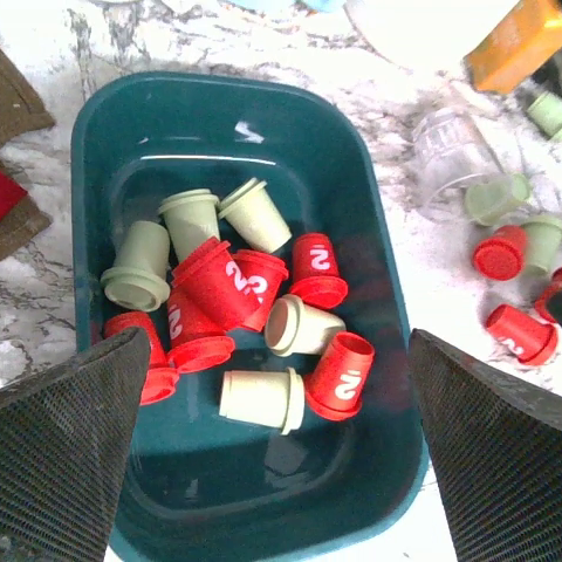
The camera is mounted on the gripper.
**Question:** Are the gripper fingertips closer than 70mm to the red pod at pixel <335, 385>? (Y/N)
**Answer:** N

